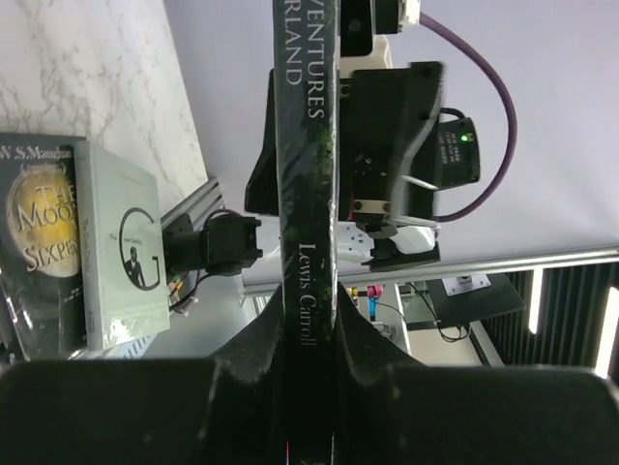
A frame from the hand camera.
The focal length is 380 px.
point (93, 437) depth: 30 mm
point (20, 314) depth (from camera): 317 mm
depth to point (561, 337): 3473 mm
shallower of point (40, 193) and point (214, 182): point (40, 193)
